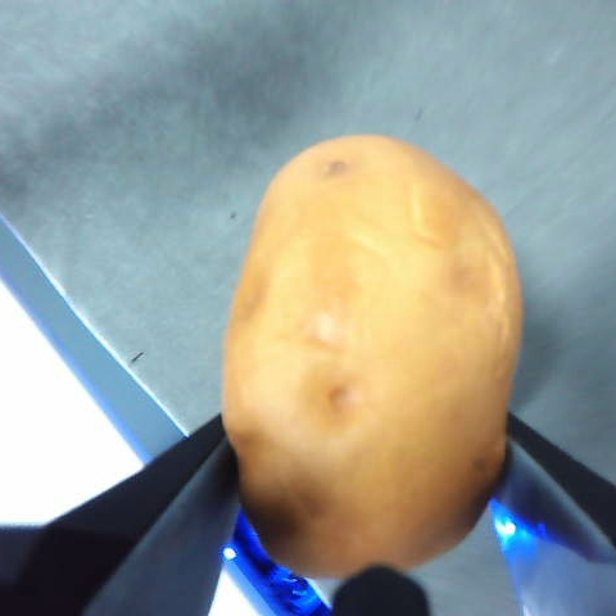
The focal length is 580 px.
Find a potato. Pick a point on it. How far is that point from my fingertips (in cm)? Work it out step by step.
Where the fingertips would meet: pixel (371, 417), depth ≈ 13.4 cm
Potato: pixel (375, 327), depth ≈ 8.9 cm
Ahead = object depth − fingertip depth = 8.9 − 13.4 = -4.5 cm
Right of the fingertips ≈ 0.1 cm
Down from the fingertips ≈ -2.3 cm
Distance = √(ahead² + right² + down²) = √((-4.5)² + 0.1² + (-2.3)²) = 5.1 cm
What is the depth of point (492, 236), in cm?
10.5
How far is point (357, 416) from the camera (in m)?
0.088
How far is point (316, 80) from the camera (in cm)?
41.6
